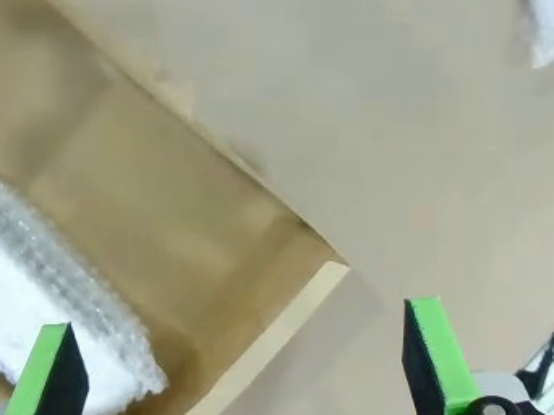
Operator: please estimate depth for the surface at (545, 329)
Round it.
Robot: 44 cm
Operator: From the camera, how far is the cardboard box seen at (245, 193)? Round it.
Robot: 37 cm
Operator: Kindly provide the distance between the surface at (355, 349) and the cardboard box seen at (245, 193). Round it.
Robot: 14 cm
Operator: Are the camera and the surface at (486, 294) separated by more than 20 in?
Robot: no
